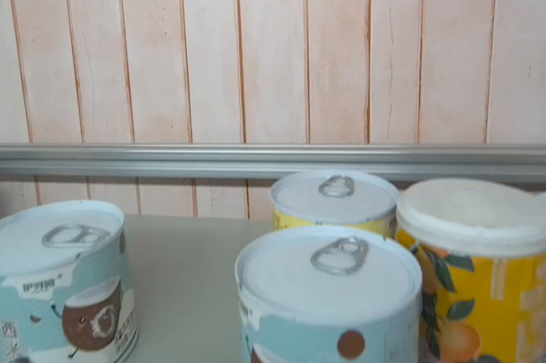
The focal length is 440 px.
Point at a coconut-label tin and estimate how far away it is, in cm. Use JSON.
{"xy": [327, 342], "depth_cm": 15.1}
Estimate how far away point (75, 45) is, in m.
0.538
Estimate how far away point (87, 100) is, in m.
0.549
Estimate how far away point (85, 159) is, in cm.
52.5
